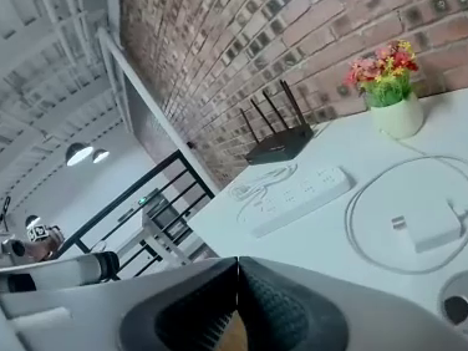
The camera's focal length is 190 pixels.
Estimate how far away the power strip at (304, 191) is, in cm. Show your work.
Physical size ≈ 22.8 cm
Opposite edges: (242, 223), (343, 173)
Size in the image = √((343 - 242)² + (223 - 173)²) = 113 px
Depth = focal length · physical size / size in the image = 190 · 22.8 / 113 = 38.3 cm
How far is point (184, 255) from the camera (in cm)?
150.1
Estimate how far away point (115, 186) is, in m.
4.08
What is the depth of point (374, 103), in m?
0.34
